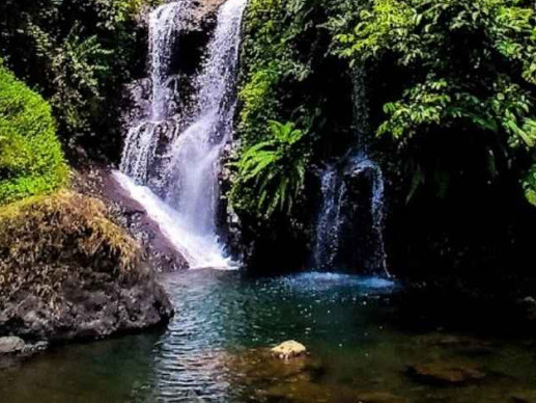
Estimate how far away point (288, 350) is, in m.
7.570
